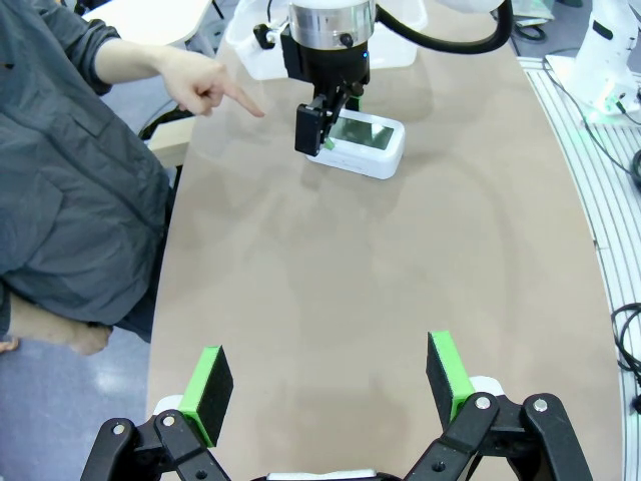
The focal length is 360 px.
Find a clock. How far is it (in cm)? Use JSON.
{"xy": [366, 146], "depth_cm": 45.3}
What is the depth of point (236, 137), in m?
0.553
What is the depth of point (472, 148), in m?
0.485
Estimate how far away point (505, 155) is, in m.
0.473
